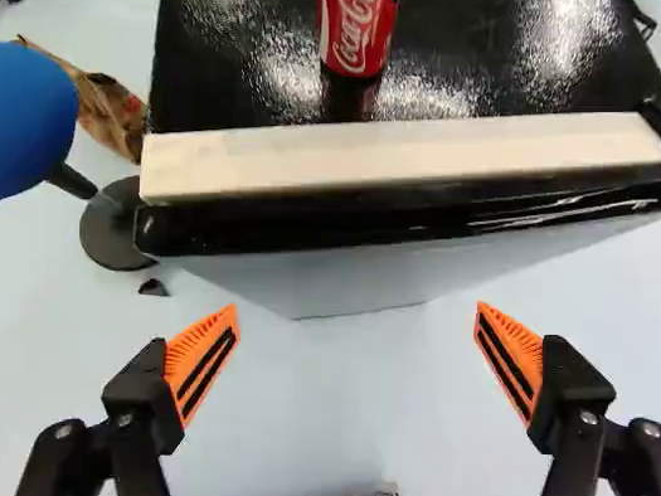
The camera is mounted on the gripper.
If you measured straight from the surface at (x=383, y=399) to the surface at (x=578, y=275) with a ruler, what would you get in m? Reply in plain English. They're about 0.853 m apart.
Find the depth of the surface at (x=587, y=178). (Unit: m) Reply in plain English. Approximately 0.225 m.
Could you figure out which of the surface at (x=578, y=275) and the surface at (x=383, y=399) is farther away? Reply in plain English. The surface at (x=578, y=275) is more distant.
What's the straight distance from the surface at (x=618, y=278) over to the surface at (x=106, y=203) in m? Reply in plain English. It's about 1.763 m.
